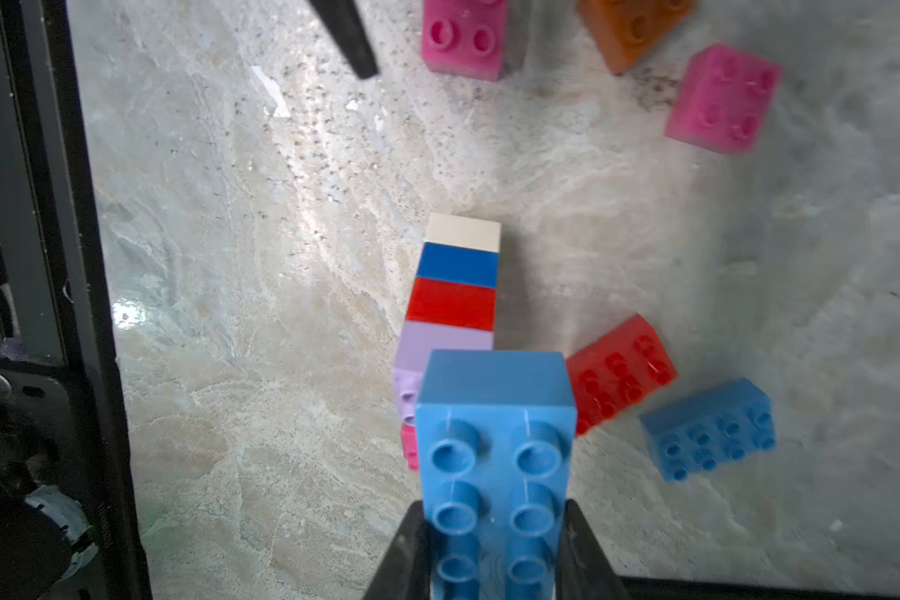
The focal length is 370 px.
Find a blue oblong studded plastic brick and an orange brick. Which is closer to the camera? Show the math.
Blue oblong studded plastic brick: pixel (497, 407), depth ≈ 7.5 cm
Orange brick: pixel (629, 14), depth ≈ 13.7 cm
Depths: 7.5 < 13.7
Answer: blue oblong studded plastic brick
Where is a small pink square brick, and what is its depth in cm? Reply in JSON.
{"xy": [728, 87], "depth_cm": 14.4}
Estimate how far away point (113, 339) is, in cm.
20.8
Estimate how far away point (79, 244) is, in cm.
18.6
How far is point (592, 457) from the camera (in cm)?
22.7
